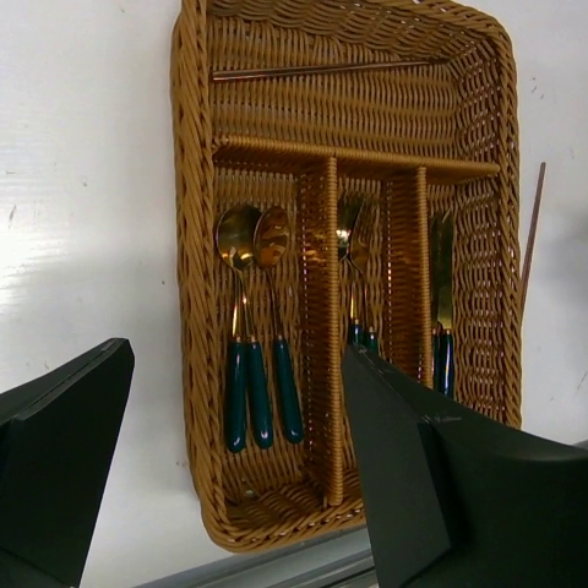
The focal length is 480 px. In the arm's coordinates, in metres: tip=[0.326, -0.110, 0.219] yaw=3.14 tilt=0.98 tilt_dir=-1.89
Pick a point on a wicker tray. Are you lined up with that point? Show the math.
Wicker tray: at (419, 140)
Where the gripper would land if it went straight down: (119, 328)
Offset right in the picture ≈ 0.260 m
Offset up in the picture ≈ 0.168 m
Picture right, in the arm's axes = (cos(yaw), sin(yaw)) = (cos(3.14), sin(3.14)) = (-1.000, 0.002)
Picture up, in the arm's axes = (-sin(yaw), cos(yaw)) = (-0.002, -1.000)
Move = offset right × picture right + offset up × picture up = 0.260 × (-1.000, 0.002) + 0.168 × (-0.002, -1.000) = (-0.260, -0.167) m
Target = tip + move = (0.326, -0.110) + (-0.260, -0.167) = (0.066, -0.277) m
Length of the move = √((-0.260)² + (-0.167)²) = 0.309 m
Lined up (within 0.02 m)? 0.309 ≥ 0.02, so no
